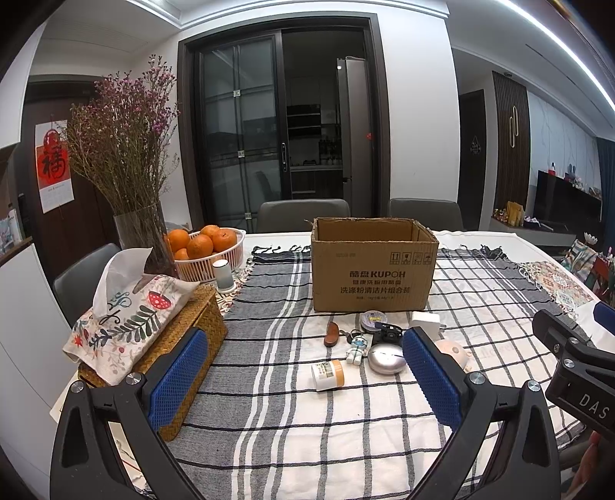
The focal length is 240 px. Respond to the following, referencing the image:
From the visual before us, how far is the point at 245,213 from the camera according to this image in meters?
1.854

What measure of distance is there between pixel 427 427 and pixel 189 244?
61.6 centimetres

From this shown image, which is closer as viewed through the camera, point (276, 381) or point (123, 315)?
point (123, 315)

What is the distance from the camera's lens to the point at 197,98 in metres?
1.408

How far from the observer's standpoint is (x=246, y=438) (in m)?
0.231

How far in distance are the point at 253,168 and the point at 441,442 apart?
1846mm

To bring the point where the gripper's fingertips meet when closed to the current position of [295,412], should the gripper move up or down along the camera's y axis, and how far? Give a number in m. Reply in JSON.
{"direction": "down", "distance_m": 0.167}

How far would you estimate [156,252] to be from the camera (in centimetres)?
44.3

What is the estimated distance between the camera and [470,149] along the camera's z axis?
2.562 meters

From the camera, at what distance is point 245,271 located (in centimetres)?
62.6

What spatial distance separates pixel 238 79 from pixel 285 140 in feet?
2.167

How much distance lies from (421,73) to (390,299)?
173.5 cm

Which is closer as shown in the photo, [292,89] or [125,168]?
[125,168]

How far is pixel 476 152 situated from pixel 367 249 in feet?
11.336

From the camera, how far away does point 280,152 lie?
160.7 cm

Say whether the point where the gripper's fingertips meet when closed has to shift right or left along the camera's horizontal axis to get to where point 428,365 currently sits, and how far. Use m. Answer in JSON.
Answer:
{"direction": "right", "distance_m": 0.052}

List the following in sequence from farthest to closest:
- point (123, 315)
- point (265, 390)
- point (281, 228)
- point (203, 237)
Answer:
1. point (281, 228)
2. point (203, 237)
3. point (265, 390)
4. point (123, 315)

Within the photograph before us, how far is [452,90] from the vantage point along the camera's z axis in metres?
1.155

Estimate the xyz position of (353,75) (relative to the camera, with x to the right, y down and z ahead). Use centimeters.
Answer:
(38.4, -146.0, 140.0)

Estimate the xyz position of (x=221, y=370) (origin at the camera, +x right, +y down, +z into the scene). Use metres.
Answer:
(-0.134, 0.175, 0.334)

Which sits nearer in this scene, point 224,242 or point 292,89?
point 224,242

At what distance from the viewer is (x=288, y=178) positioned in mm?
1687

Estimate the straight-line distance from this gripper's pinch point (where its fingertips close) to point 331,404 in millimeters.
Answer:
219

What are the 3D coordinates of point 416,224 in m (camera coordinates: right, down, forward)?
(0.248, -0.083, 0.482)

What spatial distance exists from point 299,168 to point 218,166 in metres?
1.894

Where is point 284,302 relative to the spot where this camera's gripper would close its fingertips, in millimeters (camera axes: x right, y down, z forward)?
(-44, 52, 371)

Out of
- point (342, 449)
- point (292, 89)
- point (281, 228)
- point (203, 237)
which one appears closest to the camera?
point (342, 449)
